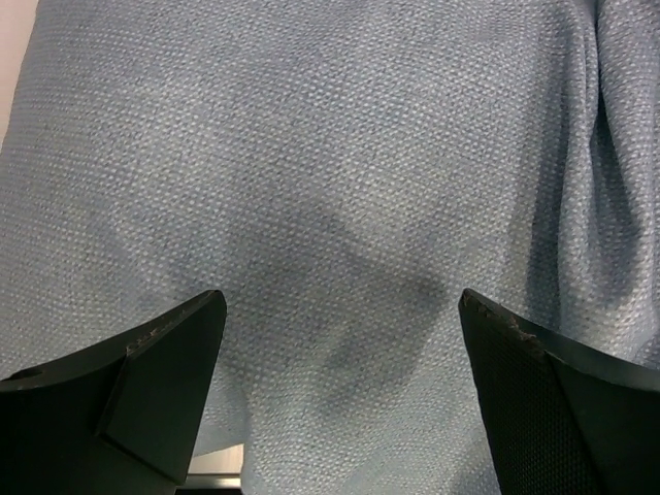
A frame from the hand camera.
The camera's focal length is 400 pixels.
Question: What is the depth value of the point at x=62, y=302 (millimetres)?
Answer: Approximately 153 mm

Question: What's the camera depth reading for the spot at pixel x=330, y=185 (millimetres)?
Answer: Approximately 151 mm

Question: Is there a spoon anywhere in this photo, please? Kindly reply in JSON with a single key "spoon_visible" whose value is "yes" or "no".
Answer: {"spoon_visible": "no"}

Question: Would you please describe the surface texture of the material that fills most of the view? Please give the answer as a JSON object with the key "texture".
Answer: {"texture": "fine woven texture with small, closely spaced flecks"}

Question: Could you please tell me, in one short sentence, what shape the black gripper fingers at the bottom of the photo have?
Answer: They are wedge-shaped, tapering towards blunt, rounded tips.

